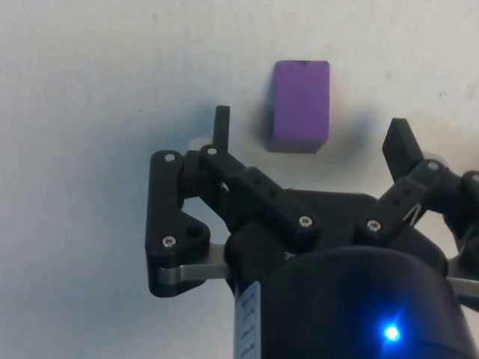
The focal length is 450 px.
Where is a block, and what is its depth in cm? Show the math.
Position in the image: (301, 81)
Endpoints: (298, 153), (302, 61)
Size in the image = √((302 - 298)² + (153 - 61)²) = 92 px
Real size ≈ 5.3 cm
Distance = focal length × real size / size in the image = 450 × 5.3 / 92 = 25.9 cm
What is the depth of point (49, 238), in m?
0.32
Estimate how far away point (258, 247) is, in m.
0.14
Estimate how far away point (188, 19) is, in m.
0.23
